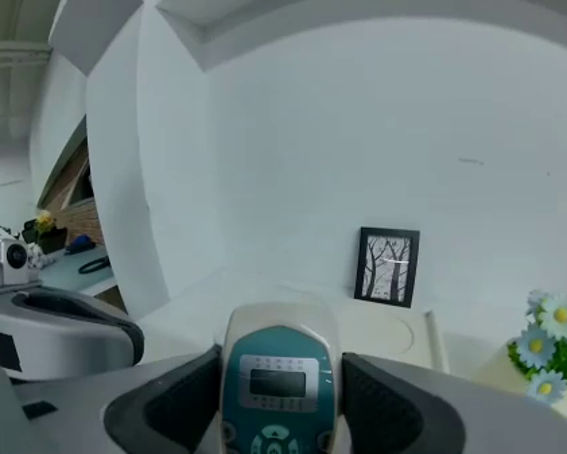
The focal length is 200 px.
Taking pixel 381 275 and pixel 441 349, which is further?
pixel 381 275

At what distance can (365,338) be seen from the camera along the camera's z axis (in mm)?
199

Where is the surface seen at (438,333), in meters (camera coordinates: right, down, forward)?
(0.173, 0.112, 0.174)

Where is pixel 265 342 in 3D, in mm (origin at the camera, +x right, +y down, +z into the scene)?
(-9, 59, 94)

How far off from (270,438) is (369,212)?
1.293 feet

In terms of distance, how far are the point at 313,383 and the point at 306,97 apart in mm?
472

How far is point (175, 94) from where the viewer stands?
1.396ft

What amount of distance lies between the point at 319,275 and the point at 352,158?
0.875 feet

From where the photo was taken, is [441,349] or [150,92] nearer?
[441,349]

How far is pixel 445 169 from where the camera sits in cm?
31.6

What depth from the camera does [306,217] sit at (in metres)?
0.453

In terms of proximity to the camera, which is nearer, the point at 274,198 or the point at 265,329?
the point at 265,329

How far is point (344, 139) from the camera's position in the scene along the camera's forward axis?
0.387 m

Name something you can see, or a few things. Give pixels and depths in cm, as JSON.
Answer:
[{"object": "remote", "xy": [274, 431], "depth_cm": 6.8}]

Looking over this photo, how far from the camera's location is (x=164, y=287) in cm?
42.4

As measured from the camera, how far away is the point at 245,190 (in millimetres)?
507

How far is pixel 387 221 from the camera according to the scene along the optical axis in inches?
14.96

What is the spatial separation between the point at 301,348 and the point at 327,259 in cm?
36.9
